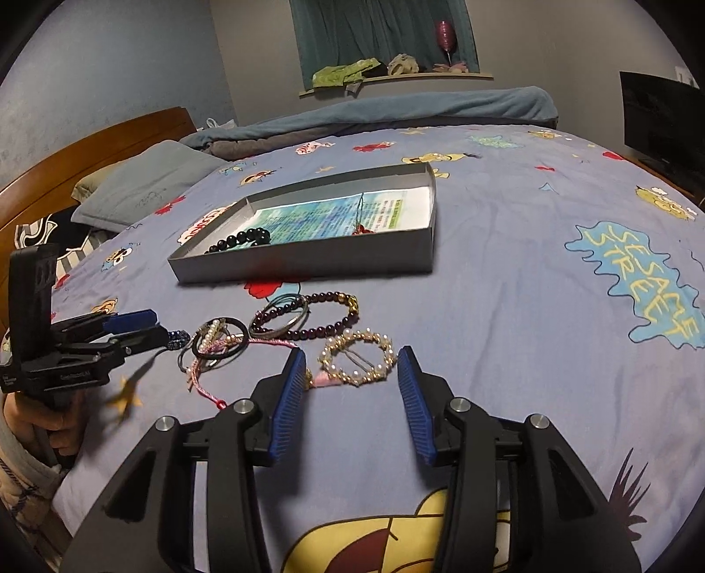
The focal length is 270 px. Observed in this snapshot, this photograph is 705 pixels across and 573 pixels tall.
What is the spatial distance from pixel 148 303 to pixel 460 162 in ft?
1.743

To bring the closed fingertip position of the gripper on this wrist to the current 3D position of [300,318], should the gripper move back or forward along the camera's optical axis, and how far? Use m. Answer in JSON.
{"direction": "forward", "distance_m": 0.046}

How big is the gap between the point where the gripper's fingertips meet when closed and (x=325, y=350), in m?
0.022

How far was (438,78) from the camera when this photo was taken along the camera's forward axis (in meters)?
1.614

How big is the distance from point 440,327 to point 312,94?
7.936 feet

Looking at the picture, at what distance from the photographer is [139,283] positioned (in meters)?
0.329

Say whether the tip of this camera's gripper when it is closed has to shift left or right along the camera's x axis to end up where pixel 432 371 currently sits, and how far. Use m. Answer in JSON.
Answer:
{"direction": "right", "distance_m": 0.039}

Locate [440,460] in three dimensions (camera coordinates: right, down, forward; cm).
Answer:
(2.6, 4.9, 6.3)

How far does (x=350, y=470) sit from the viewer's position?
0.091 m

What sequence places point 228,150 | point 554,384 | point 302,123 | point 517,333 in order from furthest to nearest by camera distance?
point 228,150, point 302,123, point 517,333, point 554,384

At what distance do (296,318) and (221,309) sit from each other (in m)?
0.091

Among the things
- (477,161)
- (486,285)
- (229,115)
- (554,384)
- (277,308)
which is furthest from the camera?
(229,115)

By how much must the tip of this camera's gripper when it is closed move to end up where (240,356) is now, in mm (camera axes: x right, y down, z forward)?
(-71, 7, 32)

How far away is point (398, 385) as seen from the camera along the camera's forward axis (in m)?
0.120

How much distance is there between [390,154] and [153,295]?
557 mm

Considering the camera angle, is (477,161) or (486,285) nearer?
(486,285)

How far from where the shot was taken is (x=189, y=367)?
15.4 cm

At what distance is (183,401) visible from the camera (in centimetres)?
13.8

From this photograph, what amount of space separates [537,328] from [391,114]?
1.114 m

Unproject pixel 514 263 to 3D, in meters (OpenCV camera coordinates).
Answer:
(0.122, -0.019, 0.172)

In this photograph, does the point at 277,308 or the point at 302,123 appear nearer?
the point at 277,308

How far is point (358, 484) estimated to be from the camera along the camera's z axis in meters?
0.086

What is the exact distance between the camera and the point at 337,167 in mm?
566

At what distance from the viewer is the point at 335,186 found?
36.1 centimetres

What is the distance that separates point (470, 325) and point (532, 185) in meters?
0.280

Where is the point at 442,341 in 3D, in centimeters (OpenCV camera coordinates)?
(5.0, 2.8, 13.8)

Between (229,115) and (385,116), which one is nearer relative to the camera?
(385,116)
